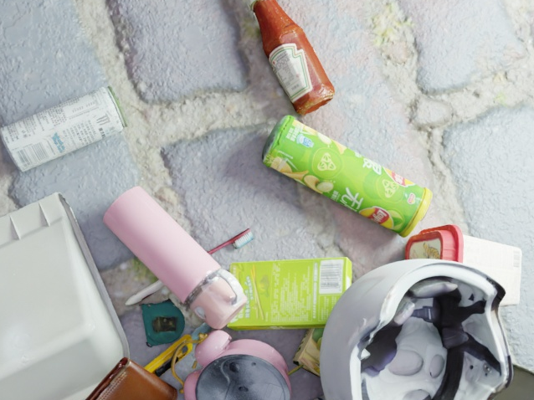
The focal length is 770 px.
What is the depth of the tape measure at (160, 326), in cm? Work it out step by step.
Opposite edges: (161, 301), (169, 344)
Real size parallel to the image plane: about 5.4 cm
Size in the image = sqrt((169 - 161)^2 + (344 - 301)^2) = 44 px
Distance = focal length * real size / size in the image = 770 * 5.4 / 44 = 94.5 cm
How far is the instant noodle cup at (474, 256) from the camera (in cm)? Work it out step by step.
Opposite edges: (408, 238), (520, 292)
Real size parallel to the image plane: about 16.1 cm
Size in the image = sqrt((520 - 408)^2 + (292 - 238)^2) = 124 px
Distance = focal length * real size / size in the image = 770 * 16.1 / 124 = 100.0 cm
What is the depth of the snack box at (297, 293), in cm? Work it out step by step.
Opposite edges: (229, 269), (352, 264)
Real size parallel to the image plane: about 15.4 cm
Size in the image = sqrt((352 - 229)^2 + (269 - 264)^2) = 123 px
Distance = focal length * real size / size in the image = 770 * 15.4 / 123 = 96.4 cm
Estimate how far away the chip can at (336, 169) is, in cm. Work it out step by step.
Opposite edges: (269, 136), (423, 218)
Real size parallel to the image plane: about 22.5 cm
Size in the image = sqrt((423 - 269)^2 + (218 - 136)^2) = 174 px
Distance = focal length * real size / size in the image = 770 * 22.5 / 174 = 99.6 cm
